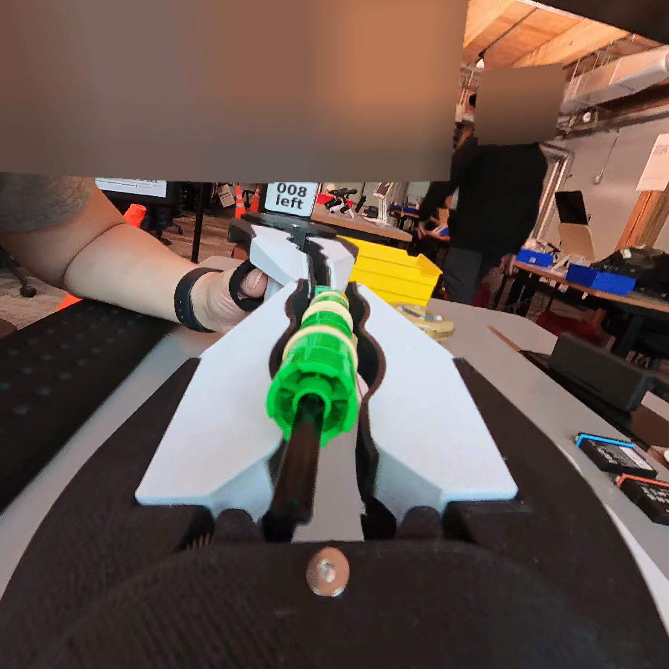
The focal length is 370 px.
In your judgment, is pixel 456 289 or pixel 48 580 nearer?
pixel 48 580

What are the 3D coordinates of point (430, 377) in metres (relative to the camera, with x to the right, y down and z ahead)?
(0.023, 0.010, 0.089)

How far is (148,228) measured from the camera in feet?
10.86

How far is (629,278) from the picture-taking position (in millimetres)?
2051

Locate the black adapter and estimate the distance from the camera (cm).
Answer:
(598, 371), 50.3 cm

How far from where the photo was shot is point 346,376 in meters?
0.07

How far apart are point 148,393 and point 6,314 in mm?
1979

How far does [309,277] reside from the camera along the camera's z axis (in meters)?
0.17

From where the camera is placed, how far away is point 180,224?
4.68 metres

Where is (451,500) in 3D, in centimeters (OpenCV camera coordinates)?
(2.0, 2.8, 6.5)

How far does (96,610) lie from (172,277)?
0.35m

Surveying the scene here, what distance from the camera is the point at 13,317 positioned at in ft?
5.57

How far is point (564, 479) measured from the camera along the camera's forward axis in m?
0.07

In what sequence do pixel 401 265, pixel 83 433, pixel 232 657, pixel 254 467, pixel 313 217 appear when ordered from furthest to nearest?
pixel 313 217 > pixel 401 265 > pixel 83 433 > pixel 254 467 > pixel 232 657

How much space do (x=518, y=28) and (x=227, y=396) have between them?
6.50m

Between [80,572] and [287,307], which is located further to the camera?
[287,307]

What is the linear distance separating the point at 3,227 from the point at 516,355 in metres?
0.67

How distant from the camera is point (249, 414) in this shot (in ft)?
0.26

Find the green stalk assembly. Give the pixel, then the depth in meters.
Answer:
(320, 356), 0.076 meters
